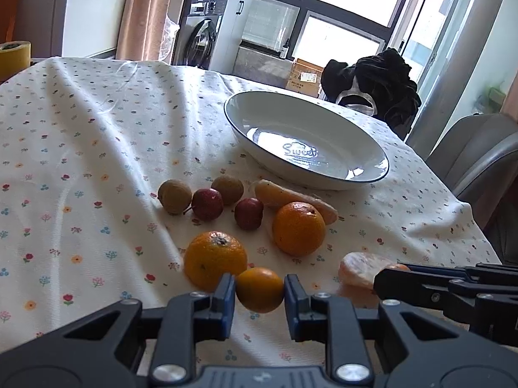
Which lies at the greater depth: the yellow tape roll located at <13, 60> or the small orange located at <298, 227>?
the yellow tape roll
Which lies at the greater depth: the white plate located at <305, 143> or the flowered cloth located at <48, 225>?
the white plate
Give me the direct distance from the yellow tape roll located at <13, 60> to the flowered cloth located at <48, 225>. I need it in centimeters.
37.4 centimeters
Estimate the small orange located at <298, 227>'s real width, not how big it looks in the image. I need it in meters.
0.041 meters
